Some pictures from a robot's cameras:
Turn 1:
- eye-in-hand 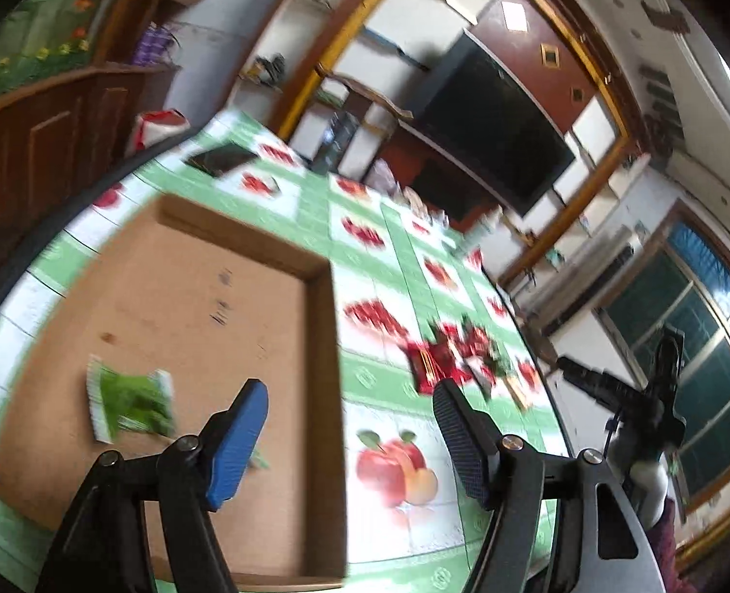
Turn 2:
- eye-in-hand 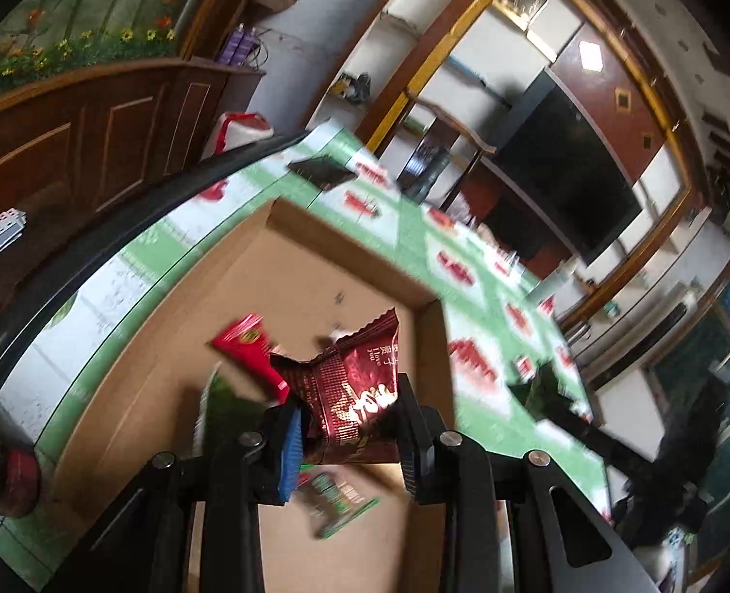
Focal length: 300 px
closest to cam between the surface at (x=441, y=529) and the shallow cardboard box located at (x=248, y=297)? surface at (x=441, y=529)
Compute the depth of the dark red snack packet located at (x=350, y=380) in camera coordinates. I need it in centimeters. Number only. 10.3
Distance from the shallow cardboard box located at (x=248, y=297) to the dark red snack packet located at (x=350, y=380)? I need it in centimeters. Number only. 14.4
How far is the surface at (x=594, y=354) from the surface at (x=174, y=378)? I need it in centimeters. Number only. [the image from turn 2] 322.7
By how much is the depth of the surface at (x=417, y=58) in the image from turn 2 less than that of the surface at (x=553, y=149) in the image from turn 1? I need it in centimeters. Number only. 44.0
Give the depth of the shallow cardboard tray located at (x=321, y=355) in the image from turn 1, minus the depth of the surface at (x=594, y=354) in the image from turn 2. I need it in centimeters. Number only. -202.0
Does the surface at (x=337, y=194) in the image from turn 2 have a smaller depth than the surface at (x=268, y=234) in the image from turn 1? no
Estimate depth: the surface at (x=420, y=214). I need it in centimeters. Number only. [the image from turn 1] 75.7
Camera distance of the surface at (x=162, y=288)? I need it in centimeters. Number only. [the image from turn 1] 21.1
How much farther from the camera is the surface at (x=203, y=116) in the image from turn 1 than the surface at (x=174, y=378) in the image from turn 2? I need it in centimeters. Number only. 110.5
